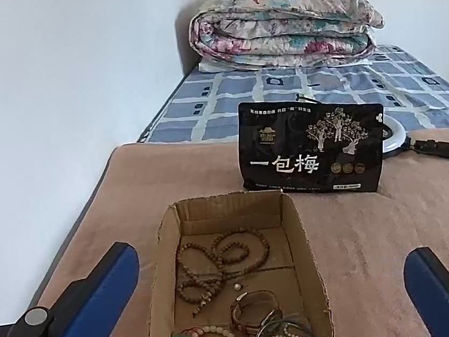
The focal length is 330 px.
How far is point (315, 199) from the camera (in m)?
0.542
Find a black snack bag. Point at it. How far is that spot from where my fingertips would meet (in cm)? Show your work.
Where the fingertips would meet: at (267, 240), depth ≈ 13.1 cm
Black snack bag: at (295, 146), depth ≈ 53.7 cm
Ahead = object depth - fingertip depth = 53.7 - 13.1 = 40.6 cm
Right of the fingertips ≈ 4.4 cm
Down from the fingertips ≈ -4.7 cm
Distance = sqrt(ahead^2 + right^2 + down^2) = sqrt(40.6^2 + 4.4^2 + (-4.7)^2) = 41.1 cm
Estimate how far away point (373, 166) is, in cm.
52.7
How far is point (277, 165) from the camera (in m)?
0.542
